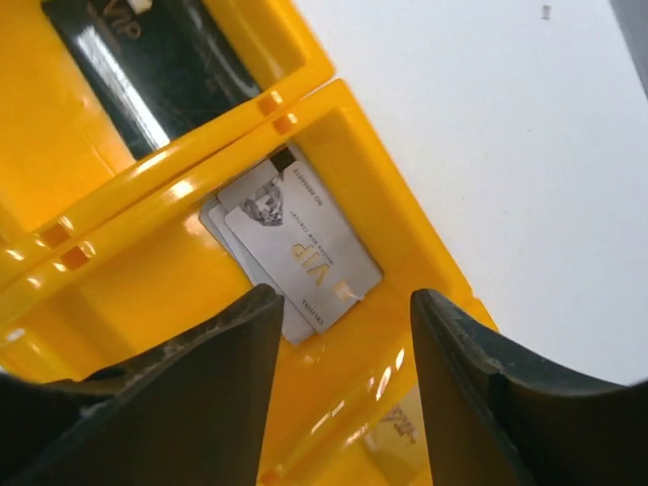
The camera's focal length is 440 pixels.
Guess how far the gold-tan card located at <404, 420> is from the lens. Use cm. Tell me briefly.

The depth of the gold-tan card located at <404, 420> is 27.7 centimeters.

Guess how far pixel <302, 170> is from the lens. Use cm. Tell me briefly.

The depth of pixel <302, 170> is 24.7 centimeters.

Guess how far pixel <357, 467> is from the lens. Use cm. Tell me briefly.

The depth of pixel <357, 467> is 27.1 centimeters.

Guess how far pixel <586, 261> is from the lens. Use cm. Tell me briefly.

The depth of pixel <586, 261> is 33.3 centimeters.

